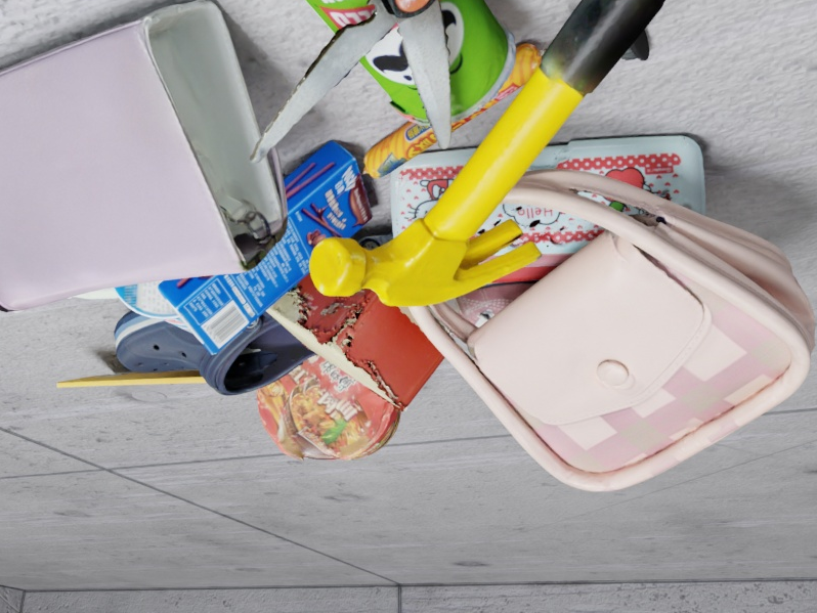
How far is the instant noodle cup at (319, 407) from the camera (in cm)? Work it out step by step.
Edge pixels: (258, 410), (400, 410)
Physical size: about 14.2 cm
Size in pixels = 400 - 258 = 142 px
Focal length: about 940 px
Distance = focal length * physical size / size in pixels = 940 * 14.2 / 142 = 94.0 cm
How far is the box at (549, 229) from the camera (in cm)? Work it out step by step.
Edge pixels: (391, 224), (705, 198)
Physical size: about 21.6 cm
Size in pixels = sqrt((705 - 391)^2 + (224 - 198)^2) = 315 px
Distance = focal length * physical size / size in pixels = 940 * 21.6 / 315 = 64.5 cm
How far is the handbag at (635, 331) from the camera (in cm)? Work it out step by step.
Edge pixels: (509, 190), (745, 425)
Physical size: about 21.0 cm
Size in pixels = sqrt((745 - 509)^2 + (425 - 190)^2) = 333 px
Distance = focal length * physical size / size in pixels = 940 * 21.0 / 333 = 59.3 cm
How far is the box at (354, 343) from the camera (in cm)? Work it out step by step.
Edge pixels: (293, 289), (429, 378)
Physical size: about 12.2 cm
Size in pixels = sqrt((429 - 293)^2 + (378 - 289)^2) = 163 px
Distance = focal length * physical size / size in pixels = 940 * 12.2 / 163 = 70.4 cm
